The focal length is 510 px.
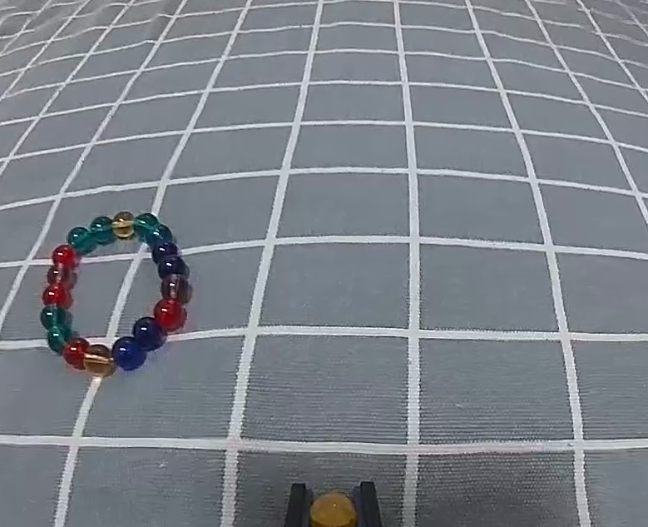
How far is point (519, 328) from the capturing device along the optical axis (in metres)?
0.154

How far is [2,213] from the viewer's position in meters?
0.203

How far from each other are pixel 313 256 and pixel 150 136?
11.1cm

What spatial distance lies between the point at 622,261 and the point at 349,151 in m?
0.117

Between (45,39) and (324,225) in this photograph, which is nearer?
(324,225)

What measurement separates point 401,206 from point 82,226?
12.6 cm

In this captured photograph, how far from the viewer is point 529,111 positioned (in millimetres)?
233

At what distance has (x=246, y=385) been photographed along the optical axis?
0.145 m

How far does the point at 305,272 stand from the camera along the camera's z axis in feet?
0.560

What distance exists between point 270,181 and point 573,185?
125mm

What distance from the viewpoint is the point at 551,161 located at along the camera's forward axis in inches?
8.15

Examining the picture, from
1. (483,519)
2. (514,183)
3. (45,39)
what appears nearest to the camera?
(483,519)

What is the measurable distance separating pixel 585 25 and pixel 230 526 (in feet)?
1.247

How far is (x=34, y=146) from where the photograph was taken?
23.4 cm

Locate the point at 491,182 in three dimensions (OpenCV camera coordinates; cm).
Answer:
(6.6, -3.4, 19.7)

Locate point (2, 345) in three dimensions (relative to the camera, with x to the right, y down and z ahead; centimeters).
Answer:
(-11.7, 2.3, 15.8)

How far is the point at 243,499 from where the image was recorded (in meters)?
0.123

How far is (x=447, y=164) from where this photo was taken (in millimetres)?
205

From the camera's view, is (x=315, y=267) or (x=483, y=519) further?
(x=315, y=267)

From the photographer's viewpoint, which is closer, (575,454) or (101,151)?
(575,454)

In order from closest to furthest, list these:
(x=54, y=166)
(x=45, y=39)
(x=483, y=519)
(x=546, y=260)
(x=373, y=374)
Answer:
(x=483, y=519)
(x=373, y=374)
(x=546, y=260)
(x=54, y=166)
(x=45, y=39)

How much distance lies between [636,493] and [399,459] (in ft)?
0.237

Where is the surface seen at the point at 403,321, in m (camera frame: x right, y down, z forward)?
(0.025, 0.018, 0.157)
